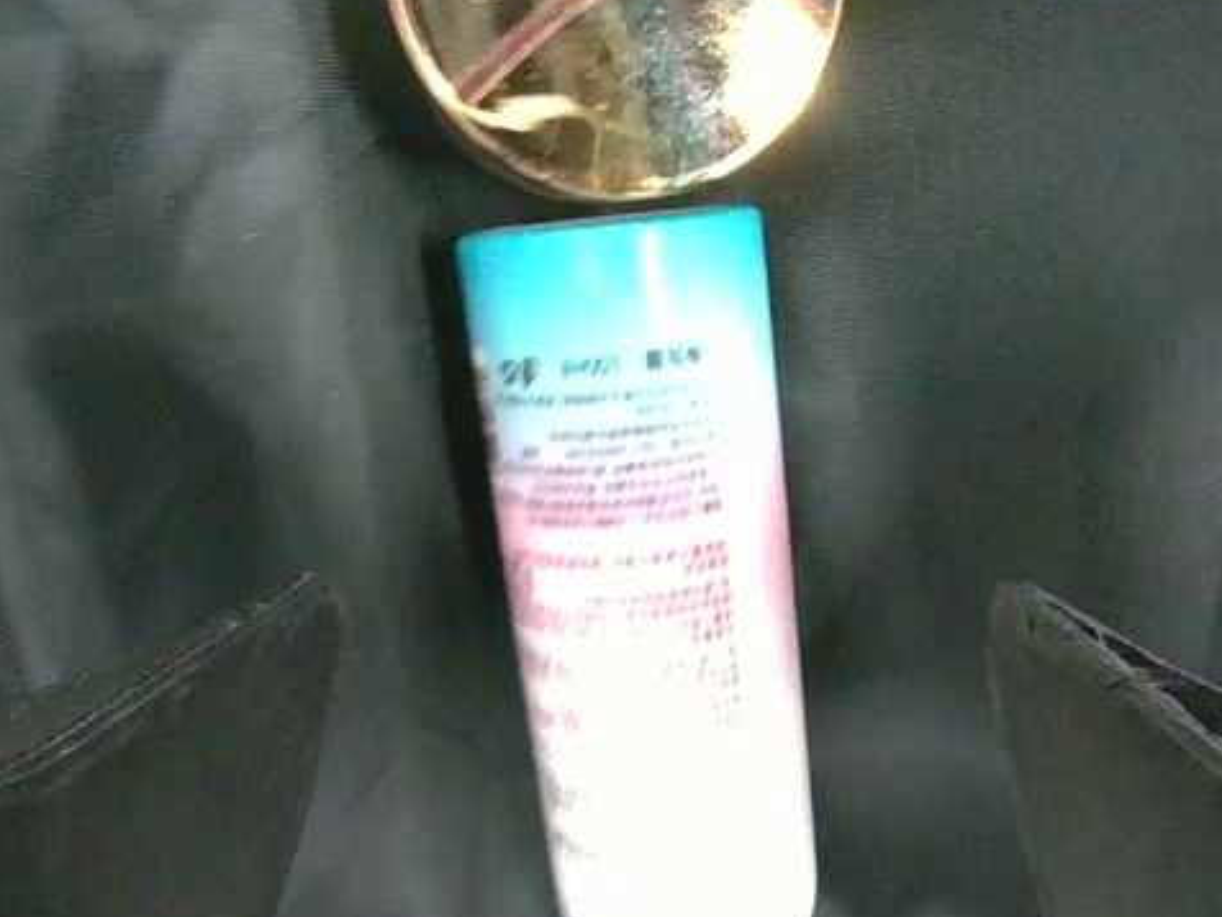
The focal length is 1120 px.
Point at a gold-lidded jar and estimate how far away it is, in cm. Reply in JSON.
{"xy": [612, 6], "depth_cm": 13.2}
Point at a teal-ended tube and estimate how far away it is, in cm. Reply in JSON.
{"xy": [645, 669], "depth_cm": 16.1}
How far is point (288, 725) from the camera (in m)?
0.130
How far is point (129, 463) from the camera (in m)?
0.165
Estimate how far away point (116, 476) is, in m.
0.165
